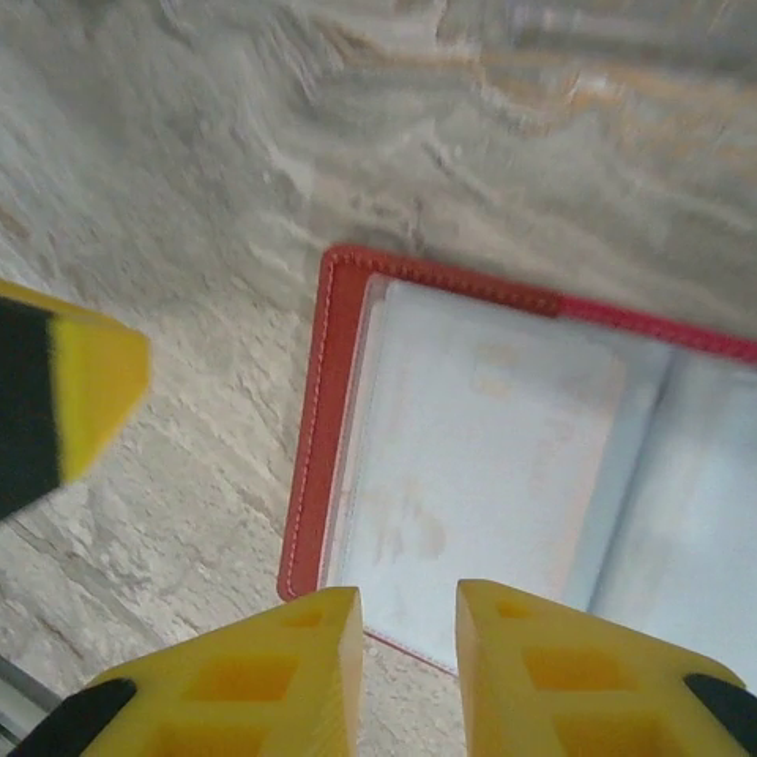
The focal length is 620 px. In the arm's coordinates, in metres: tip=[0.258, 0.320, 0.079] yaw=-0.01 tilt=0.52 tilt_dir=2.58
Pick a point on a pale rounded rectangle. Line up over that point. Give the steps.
Pale rounded rectangle: at (488, 450)
Going straight down, the gripper lands at: (514, 492)
Gap right in the image ≈ -0.006 m
Gap up in the image ≈ 0.010 m
Image right, in the arm's axes = (cos(yaw), sin(yaw)) = (cos(-0.01), sin(-0.01)) = (1.000, -0.010)
Image up, in the arm's axes = (-sin(yaw), cos(yaw)) = (0.010, 1.000)
Move = gap right · image right + gap up · image up = -0.006 · (1.000, -0.010) + 0.010 · (0.010, 1.000) = (-0.006, 0.010) m
Target = tip + move = (0.258, 0.320) + (-0.006, 0.010) = (0.252, 0.330) m
Length of the move = √((-0.006)² + 0.010²) = 0.012 m
Lined up before moving (within 0.02 m)? 0.012 < 0.02, so yes
